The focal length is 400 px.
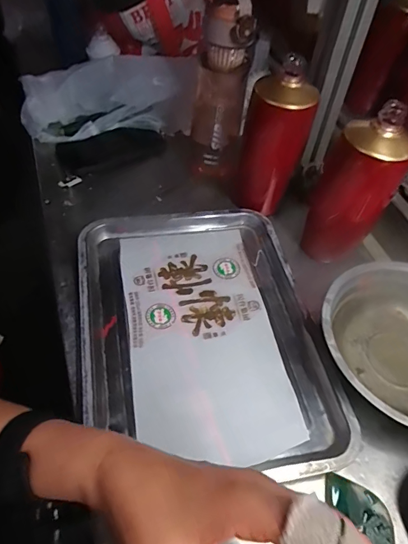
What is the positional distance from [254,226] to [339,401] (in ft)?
0.830

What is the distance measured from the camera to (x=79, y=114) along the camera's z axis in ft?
2.123

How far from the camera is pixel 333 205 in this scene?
505 millimetres

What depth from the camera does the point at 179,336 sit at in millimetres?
448

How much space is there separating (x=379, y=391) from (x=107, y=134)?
1.781ft

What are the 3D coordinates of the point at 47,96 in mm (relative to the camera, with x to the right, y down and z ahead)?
(-241, -270, 623)

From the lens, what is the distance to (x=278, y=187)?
577 millimetres

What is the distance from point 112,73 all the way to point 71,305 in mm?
378

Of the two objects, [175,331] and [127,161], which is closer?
[175,331]

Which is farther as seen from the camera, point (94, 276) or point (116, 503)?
point (94, 276)

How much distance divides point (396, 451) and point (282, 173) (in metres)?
0.365

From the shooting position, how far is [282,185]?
1.886ft

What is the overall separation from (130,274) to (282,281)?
0.619 ft

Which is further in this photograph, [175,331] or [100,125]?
[100,125]

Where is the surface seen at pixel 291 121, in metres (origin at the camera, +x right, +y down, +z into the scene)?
(0.105, -0.181, 0.491)

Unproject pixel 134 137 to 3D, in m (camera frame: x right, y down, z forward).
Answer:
(-0.117, -0.224, 0.674)

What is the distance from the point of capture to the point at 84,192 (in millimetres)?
578

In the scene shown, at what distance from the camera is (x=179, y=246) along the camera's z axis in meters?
0.527

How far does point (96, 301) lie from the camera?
46.1 centimetres

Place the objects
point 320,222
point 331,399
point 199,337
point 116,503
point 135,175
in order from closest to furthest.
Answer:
point 116,503 → point 331,399 → point 199,337 → point 320,222 → point 135,175

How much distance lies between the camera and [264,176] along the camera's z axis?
1.816ft

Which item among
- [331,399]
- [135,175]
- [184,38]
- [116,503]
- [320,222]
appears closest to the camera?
[116,503]

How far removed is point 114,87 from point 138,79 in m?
0.049
